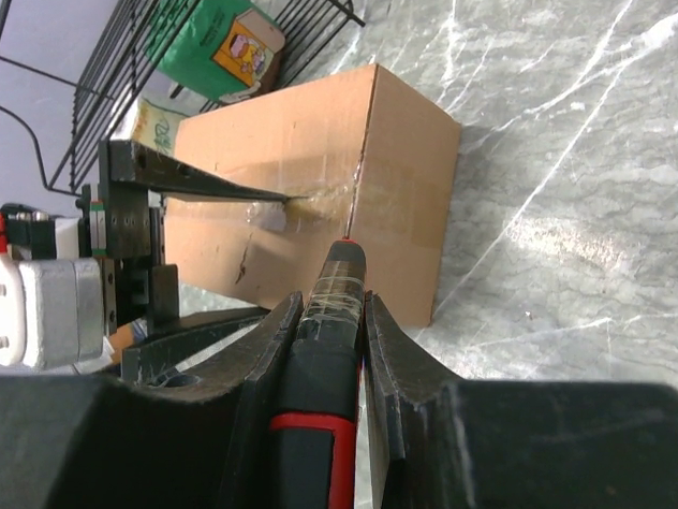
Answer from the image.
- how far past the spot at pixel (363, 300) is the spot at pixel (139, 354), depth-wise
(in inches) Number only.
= 3.0
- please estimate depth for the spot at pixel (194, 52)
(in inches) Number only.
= 16.7
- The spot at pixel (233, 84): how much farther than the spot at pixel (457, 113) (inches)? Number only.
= 5.6
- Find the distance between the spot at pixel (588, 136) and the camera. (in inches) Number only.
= 10.1
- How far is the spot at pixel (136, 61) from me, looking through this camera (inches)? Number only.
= 18.5
